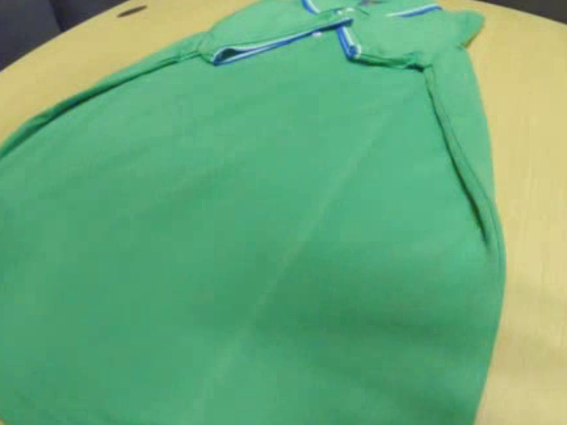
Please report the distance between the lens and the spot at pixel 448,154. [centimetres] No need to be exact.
24
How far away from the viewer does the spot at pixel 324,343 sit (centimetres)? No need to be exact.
17
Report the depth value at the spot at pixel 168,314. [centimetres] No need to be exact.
19
